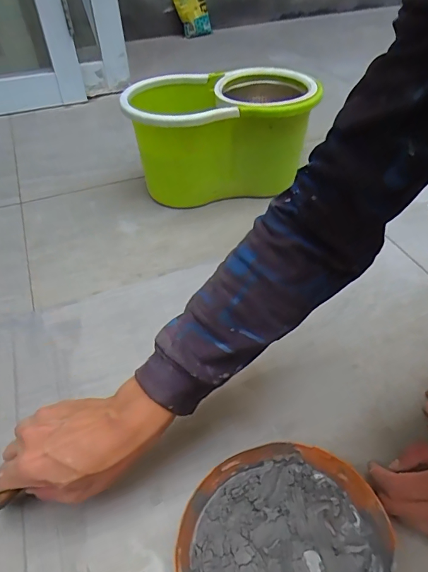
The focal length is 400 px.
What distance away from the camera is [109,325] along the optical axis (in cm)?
55.6

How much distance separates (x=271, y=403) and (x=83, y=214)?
70.3 centimetres

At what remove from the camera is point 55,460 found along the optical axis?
0.328m

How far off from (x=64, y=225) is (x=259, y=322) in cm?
73.1

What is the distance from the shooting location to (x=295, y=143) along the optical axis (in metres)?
0.920

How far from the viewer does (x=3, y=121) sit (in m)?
1.366

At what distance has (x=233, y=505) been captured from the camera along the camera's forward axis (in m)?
0.379

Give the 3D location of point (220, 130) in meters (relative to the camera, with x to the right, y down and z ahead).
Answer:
(0.014, -0.324, 0.843)

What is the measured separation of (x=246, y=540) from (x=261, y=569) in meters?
0.024

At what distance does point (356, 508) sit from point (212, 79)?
0.917m

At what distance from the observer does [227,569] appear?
1.133 ft

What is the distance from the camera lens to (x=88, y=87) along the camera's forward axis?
1.478 meters

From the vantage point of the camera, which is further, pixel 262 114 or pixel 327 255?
pixel 262 114

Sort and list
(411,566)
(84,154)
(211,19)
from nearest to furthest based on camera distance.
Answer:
(411,566)
(84,154)
(211,19)

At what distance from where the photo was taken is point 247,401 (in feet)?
1.551

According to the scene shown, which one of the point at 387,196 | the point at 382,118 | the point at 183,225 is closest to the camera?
the point at 382,118

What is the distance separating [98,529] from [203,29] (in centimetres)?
223.0

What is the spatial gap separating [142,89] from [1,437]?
0.773 metres

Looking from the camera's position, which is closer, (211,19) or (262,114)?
(262,114)

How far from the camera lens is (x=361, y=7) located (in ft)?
7.346

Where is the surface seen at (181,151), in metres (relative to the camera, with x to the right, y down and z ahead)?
(-0.068, -0.281, 0.843)

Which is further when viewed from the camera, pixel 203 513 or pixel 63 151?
pixel 63 151

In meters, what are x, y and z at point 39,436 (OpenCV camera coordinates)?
(-0.146, 0.126, 0.336)
